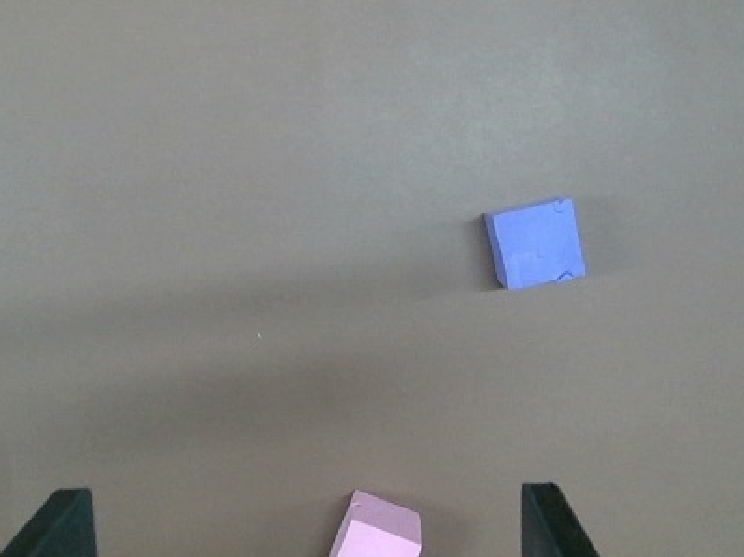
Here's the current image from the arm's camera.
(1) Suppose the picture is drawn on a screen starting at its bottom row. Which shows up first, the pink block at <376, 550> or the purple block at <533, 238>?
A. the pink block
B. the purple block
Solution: A.
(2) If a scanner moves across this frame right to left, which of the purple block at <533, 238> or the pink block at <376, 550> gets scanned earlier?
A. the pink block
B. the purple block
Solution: B.
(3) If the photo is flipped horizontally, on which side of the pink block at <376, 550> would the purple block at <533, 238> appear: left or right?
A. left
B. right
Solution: A.
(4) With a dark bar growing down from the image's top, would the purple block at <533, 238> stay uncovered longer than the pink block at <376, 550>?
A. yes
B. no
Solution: B.
